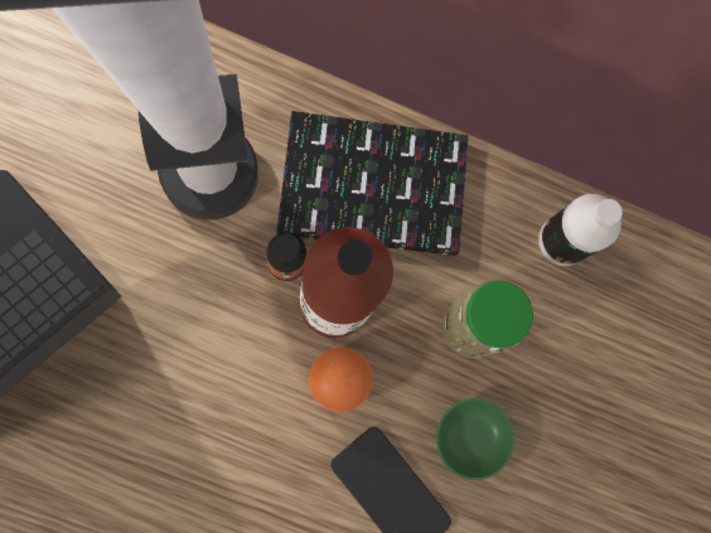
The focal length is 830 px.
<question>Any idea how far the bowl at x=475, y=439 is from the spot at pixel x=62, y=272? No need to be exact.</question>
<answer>54 cm</answer>
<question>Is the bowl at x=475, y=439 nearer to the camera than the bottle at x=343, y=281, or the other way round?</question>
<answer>the bottle</answer>
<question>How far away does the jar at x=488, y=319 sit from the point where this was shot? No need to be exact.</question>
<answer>91 cm</answer>
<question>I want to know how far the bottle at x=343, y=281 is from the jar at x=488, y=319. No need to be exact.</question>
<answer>21 cm</answer>
